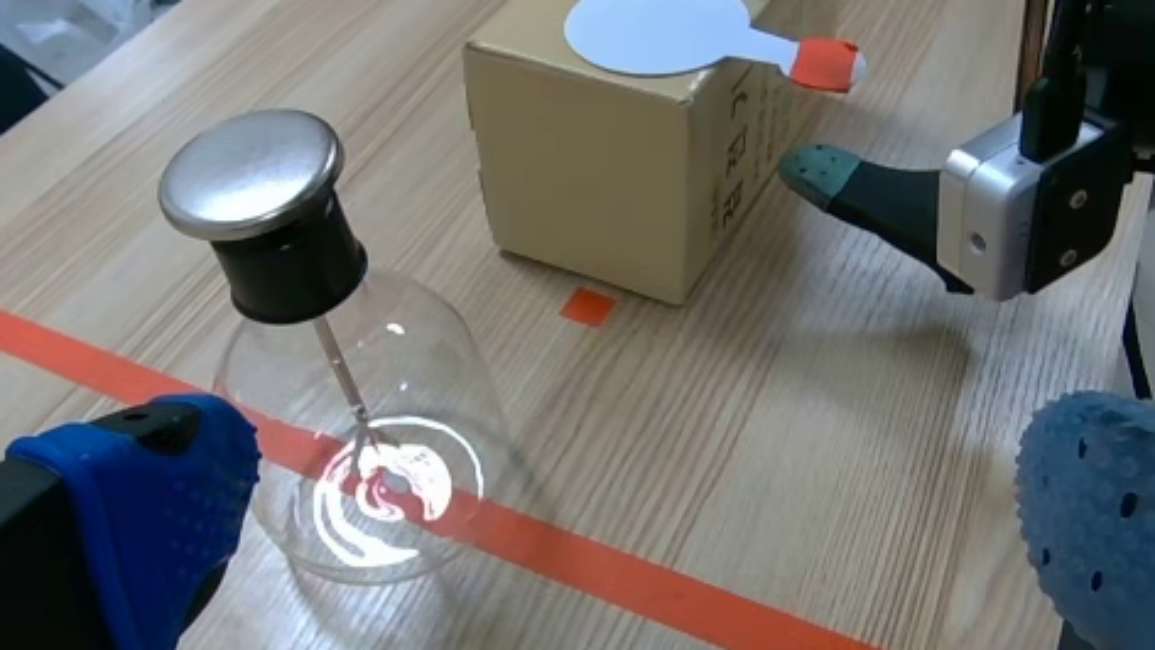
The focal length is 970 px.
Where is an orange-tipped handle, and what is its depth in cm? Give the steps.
Position in the image: (830, 65)
Edge pixels: (795, 66), (864, 66)
Apparent size = 864 - 795 = 69 px
True size ≈ 2.4 cm
Distance = focal length * true size / apparent size = 970 * 2.4 / 69 = 33.7 cm
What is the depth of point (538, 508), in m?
0.360
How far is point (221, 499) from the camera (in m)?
0.104
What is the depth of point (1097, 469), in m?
0.097
